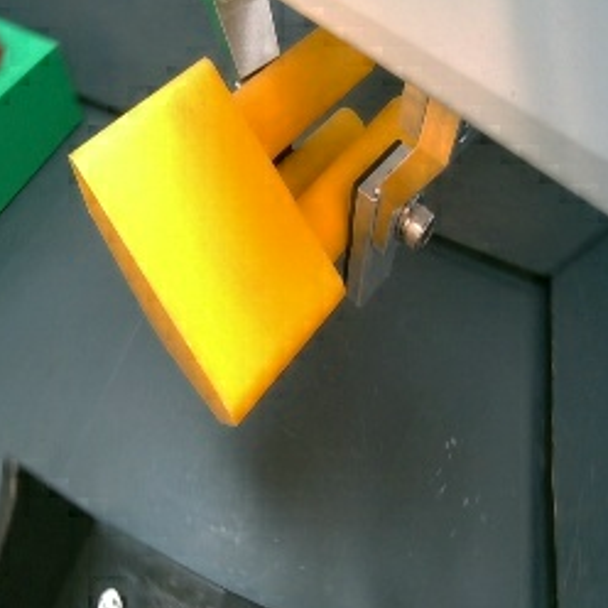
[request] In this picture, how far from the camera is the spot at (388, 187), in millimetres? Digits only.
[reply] 110
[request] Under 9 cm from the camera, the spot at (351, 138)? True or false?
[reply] false
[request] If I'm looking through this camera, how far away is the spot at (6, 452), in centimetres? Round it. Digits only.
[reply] 20
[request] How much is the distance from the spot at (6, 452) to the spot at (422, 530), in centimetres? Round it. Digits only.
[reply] 22
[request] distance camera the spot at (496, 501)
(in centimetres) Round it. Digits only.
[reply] 21
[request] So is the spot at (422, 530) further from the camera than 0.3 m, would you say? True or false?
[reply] false
